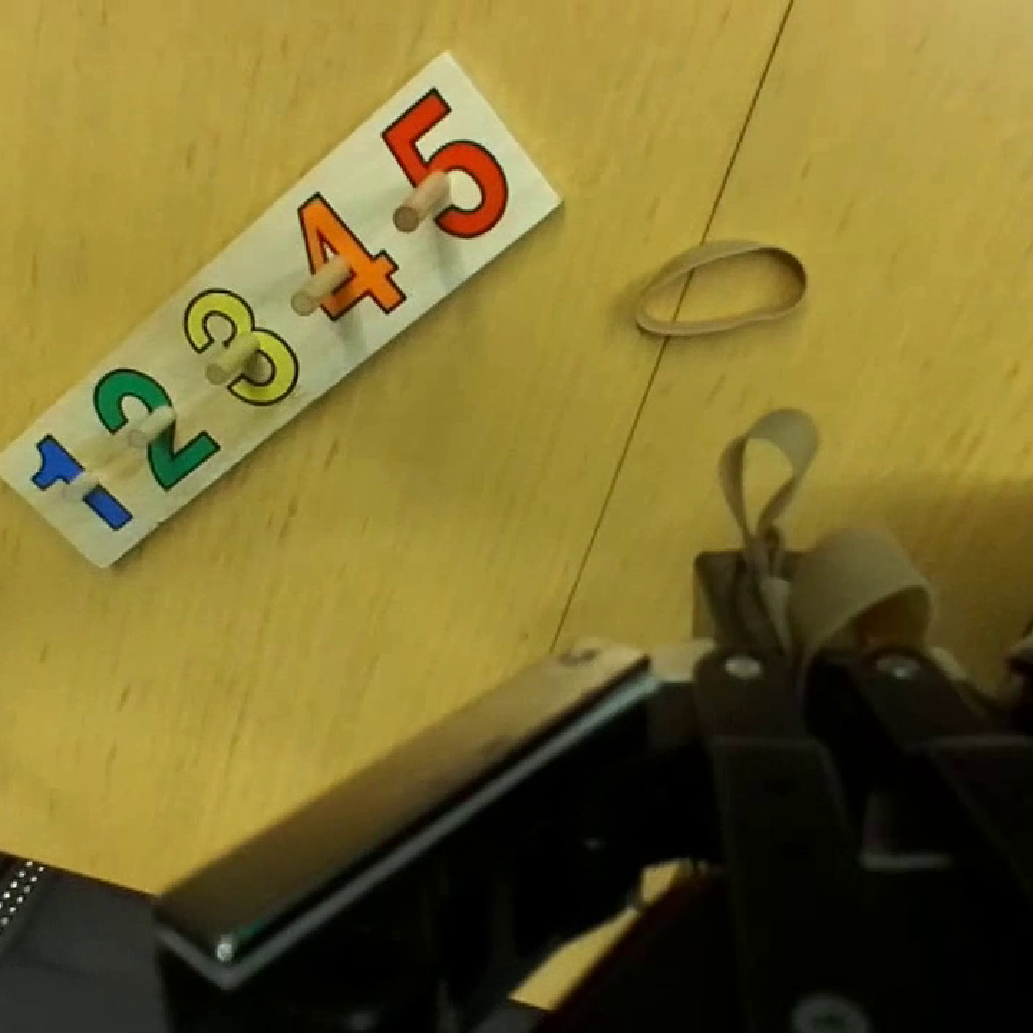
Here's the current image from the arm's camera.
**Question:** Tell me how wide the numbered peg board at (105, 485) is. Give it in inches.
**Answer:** 2.0 in wide.

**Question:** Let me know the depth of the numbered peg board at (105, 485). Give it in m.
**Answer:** 0.367 m or so.

